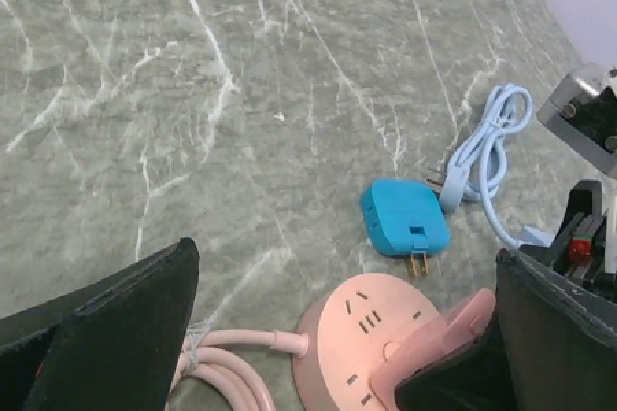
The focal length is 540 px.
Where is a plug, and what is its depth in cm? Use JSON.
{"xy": [402, 214], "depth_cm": 39.0}
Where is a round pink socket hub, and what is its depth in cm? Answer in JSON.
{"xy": [372, 313], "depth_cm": 31.3}
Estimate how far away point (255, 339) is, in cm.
28.3
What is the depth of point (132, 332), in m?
0.110
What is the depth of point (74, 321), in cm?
9.0
